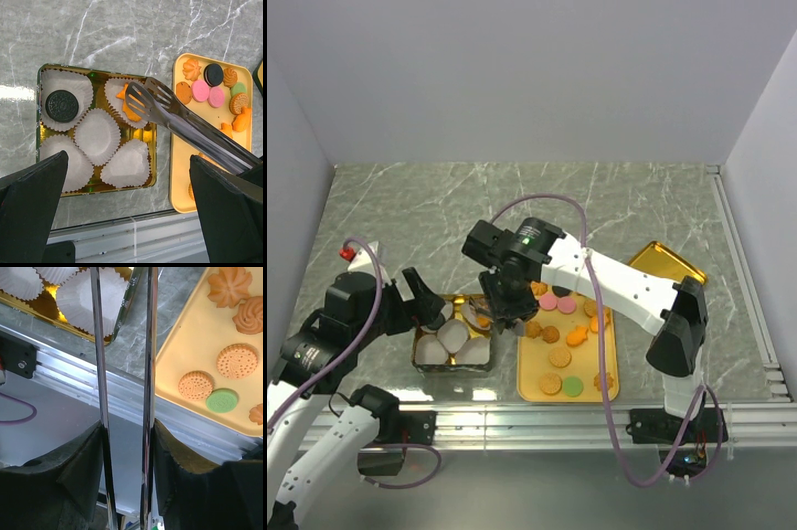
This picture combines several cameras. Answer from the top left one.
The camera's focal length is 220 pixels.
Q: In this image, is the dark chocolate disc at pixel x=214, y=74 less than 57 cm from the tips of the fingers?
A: Yes.
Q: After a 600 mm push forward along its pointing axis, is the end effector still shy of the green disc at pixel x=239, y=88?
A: No.
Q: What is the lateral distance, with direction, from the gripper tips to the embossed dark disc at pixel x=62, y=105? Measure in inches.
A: 3.9 in left.
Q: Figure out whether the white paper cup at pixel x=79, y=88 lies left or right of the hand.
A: Left.
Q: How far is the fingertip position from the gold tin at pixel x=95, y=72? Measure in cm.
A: ~19.8 cm.
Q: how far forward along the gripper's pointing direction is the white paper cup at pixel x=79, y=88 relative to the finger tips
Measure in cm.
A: ~17.0 cm.
